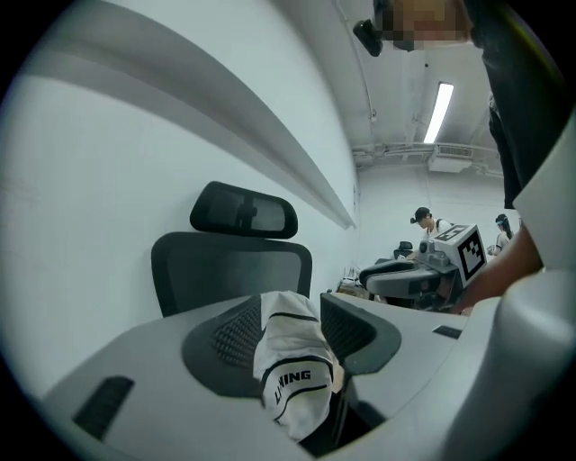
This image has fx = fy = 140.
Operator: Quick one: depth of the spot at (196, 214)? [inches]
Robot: 12.7in
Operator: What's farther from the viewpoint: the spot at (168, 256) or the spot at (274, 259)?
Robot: the spot at (274, 259)
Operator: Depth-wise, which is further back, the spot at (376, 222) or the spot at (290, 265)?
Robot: the spot at (376, 222)
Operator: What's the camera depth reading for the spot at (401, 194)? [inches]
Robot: 102.2in
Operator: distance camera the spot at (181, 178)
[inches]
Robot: 12.5in
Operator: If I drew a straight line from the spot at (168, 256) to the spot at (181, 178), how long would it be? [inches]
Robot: 8.6in
